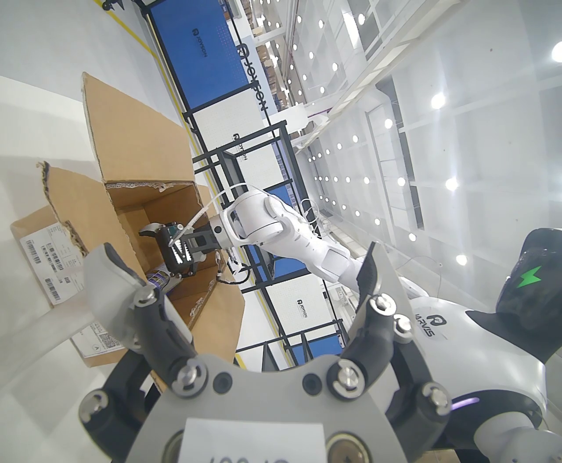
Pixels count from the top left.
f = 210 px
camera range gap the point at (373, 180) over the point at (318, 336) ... 6 ft
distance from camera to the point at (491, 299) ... 13 ft
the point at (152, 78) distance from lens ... 8 ft
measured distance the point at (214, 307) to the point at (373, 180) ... 20 ft
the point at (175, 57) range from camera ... 9 ft
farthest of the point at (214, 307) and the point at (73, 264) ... the point at (214, 307)
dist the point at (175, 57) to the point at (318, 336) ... 16 ft
